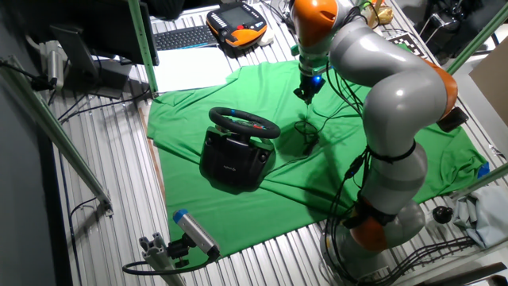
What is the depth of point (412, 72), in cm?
78.7
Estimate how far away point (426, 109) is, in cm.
75.0
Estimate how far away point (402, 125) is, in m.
0.758
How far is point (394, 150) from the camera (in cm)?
80.3
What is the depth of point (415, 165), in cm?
83.7
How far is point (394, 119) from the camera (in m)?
0.751
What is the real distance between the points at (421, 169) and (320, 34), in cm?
46.1
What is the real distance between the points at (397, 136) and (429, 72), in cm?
15.6
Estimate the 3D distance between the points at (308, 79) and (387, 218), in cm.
52.3
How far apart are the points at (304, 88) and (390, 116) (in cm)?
53.1
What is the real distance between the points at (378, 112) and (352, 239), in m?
0.401
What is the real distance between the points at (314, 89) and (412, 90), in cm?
55.0
